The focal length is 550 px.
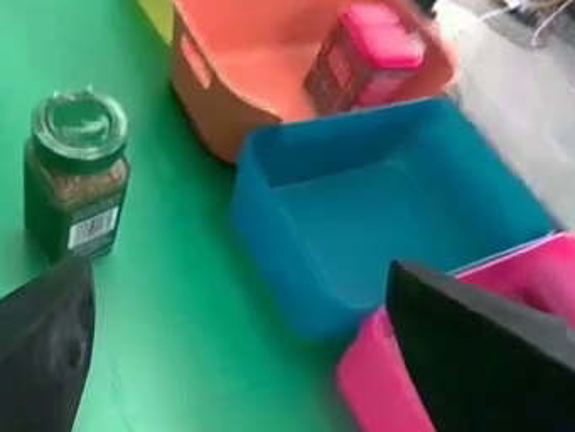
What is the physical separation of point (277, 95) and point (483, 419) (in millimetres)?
402

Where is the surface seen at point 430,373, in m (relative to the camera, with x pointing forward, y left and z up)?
(0.099, -0.023, -0.026)

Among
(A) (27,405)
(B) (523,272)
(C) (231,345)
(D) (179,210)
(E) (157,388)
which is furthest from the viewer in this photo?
(B) (523,272)

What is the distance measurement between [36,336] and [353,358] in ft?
0.862

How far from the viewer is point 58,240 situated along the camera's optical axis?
0.280 meters

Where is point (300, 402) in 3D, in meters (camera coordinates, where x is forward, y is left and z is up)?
(0.323, -0.006, -0.106)

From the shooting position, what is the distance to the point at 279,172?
390 mm

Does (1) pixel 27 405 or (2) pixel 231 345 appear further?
(2) pixel 231 345

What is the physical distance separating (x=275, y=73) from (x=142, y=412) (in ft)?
1.007

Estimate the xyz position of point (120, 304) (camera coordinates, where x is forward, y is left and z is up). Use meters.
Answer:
(0.313, 0.098, -0.052)

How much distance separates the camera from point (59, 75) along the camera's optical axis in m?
0.395

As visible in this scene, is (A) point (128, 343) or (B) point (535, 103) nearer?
(A) point (128, 343)

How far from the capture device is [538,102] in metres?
2.279

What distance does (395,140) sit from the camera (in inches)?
17.35

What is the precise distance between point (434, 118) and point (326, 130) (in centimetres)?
9.9

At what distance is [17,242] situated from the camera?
30.8 cm

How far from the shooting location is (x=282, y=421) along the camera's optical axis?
312mm

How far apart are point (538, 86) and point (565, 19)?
2.335 ft

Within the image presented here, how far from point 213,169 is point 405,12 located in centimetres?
21.7

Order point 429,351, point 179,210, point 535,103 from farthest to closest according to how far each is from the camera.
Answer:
1. point 535,103
2. point 179,210
3. point 429,351

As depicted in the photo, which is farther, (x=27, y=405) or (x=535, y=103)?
(x=535, y=103)

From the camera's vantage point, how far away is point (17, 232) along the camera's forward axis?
31.1 centimetres

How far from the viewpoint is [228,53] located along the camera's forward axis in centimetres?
46.3
